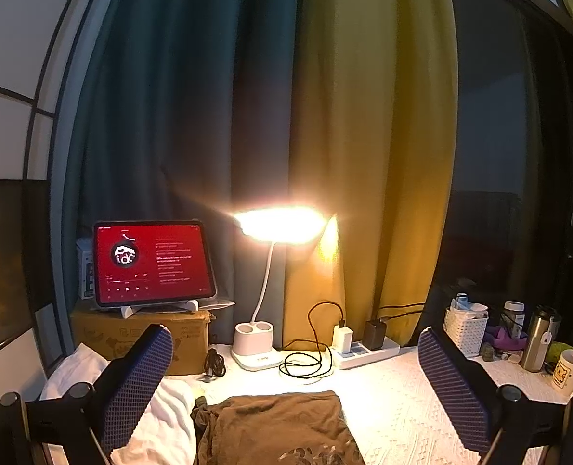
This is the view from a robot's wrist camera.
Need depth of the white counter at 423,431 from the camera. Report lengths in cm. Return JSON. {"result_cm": 38.2}
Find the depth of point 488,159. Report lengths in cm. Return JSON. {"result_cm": 70.3}
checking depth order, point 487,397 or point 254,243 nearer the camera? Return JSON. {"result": "point 487,397"}
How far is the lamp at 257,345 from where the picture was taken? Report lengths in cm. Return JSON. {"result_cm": 60.2}
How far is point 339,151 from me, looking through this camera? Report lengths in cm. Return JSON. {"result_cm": 54.2}
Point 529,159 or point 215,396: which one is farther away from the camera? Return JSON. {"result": "point 529,159"}
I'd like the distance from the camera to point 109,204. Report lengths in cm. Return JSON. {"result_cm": 55.4}
